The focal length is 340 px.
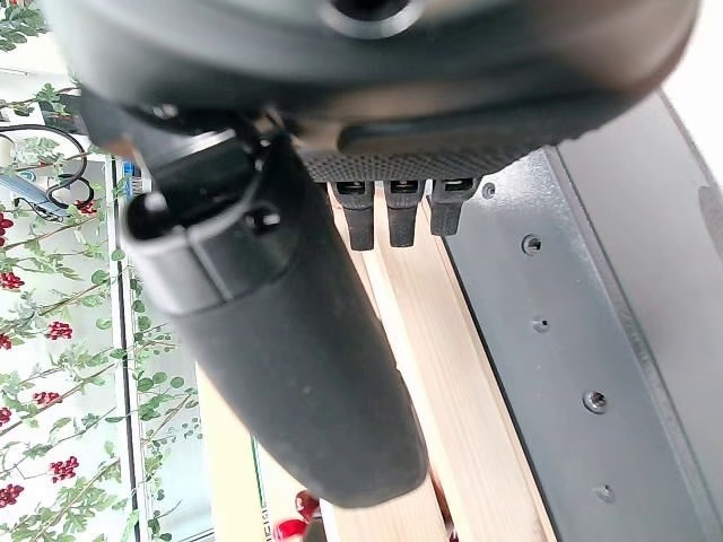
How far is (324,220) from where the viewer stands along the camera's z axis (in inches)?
2.67

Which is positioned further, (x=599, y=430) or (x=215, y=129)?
(x=599, y=430)

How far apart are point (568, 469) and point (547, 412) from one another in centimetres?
3.3

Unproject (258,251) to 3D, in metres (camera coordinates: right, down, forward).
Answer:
(-0.016, -0.005, 0.055)

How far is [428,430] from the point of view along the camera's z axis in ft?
0.68

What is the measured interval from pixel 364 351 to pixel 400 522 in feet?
0.58

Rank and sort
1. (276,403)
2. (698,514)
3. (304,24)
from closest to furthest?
(304,24), (276,403), (698,514)

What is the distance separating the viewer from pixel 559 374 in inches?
8.02

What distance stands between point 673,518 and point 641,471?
25 mm

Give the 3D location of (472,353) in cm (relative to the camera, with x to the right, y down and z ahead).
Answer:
(7.5, 4.7, 21.8)

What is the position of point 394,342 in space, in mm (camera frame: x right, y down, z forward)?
(23, 38, 208)

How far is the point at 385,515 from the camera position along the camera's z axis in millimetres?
196

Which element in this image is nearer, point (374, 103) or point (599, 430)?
point (374, 103)

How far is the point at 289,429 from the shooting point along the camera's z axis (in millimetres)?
76

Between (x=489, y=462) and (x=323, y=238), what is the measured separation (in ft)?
0.69

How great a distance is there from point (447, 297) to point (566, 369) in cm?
8.1

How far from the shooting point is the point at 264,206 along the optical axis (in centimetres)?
5.5

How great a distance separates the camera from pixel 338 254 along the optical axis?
0.231 feet

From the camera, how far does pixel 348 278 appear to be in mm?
72

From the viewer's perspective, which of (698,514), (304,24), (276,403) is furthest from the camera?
(698,514)

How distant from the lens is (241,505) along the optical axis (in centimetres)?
46.6

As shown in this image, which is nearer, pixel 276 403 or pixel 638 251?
pixel 276 403

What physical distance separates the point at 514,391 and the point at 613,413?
52 millimetres
